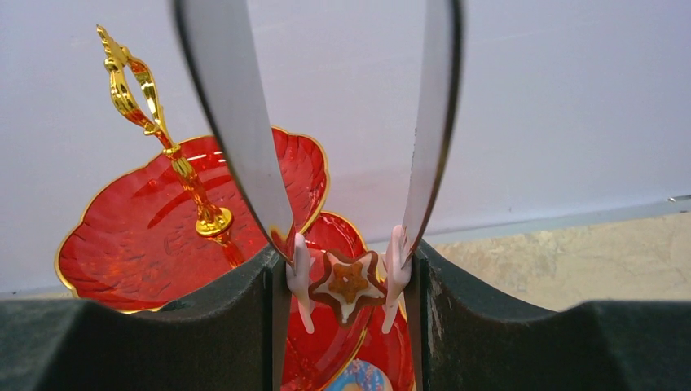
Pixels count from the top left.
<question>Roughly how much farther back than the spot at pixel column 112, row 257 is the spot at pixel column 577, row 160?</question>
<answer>22 centimetres</answer>
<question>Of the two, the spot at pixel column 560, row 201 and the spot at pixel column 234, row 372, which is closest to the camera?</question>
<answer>the spot at pixel column 234, row 372</answer>
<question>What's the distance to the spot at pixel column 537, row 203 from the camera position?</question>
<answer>47 centimetres</answer>
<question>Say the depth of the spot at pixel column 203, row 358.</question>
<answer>6 centimetres</answer>
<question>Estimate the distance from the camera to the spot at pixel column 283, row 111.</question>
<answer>37 centimetres</answer>
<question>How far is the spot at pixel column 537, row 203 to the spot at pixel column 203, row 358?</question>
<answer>49 centimetres</answer>
